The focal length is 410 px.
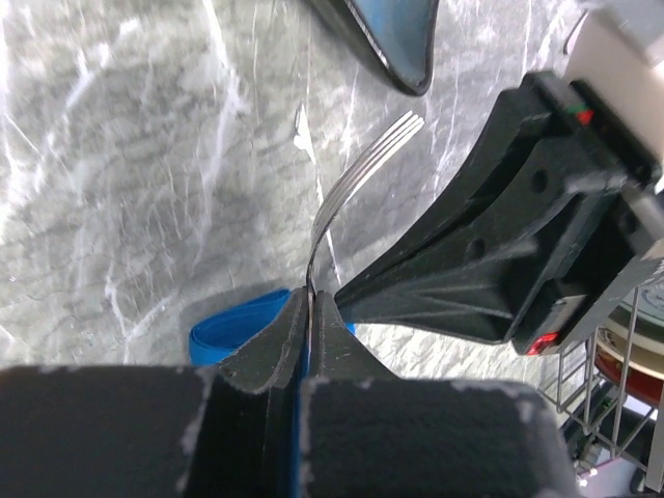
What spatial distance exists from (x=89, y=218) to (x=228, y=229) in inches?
2.24

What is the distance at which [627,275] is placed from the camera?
132mm

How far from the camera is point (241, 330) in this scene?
18.6 centimetres

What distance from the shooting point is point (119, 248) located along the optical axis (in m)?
0.163

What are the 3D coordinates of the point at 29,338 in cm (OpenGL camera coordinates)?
(-11.3, -3.3, -15.1)

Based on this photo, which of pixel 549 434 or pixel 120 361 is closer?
pixel 549 434

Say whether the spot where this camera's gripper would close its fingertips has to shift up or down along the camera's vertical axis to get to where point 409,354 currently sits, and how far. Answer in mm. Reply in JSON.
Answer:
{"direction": "down", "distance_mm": 55}

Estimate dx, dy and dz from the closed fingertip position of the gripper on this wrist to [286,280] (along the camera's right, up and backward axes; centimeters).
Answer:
(-1.7, 0.2, -6.5)

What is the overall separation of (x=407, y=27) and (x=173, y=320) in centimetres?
17.1

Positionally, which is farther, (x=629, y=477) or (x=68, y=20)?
(x=629, y=477)

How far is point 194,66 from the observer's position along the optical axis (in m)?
0.166

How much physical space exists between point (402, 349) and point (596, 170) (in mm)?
194

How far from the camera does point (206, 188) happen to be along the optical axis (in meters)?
0.179

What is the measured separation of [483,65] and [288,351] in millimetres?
262

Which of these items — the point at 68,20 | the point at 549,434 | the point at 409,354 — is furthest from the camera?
the point at 409,354

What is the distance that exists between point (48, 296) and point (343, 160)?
14.9 centimetres

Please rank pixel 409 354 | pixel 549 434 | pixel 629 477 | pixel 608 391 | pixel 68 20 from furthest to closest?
pixel 629 477
pixel 608 391
pixel 409 354
pixel 68 20
pixel 549 434

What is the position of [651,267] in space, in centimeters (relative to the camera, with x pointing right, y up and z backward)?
(10.3, -0.5, -12.9)

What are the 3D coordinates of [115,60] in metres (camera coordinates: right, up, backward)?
(-0.080, 0.071, -0.149)

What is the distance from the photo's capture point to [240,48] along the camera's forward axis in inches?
6.90

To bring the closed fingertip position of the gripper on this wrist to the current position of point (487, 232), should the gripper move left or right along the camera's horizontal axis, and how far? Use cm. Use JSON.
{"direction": "right", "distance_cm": 6.1}

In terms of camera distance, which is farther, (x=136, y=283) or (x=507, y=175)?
(x=136, y=283)

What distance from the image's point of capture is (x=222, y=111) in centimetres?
17.6

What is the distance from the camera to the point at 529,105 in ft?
0.440

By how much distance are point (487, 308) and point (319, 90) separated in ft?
0.429

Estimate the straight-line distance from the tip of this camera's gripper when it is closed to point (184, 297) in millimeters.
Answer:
69

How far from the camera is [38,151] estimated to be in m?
0.141
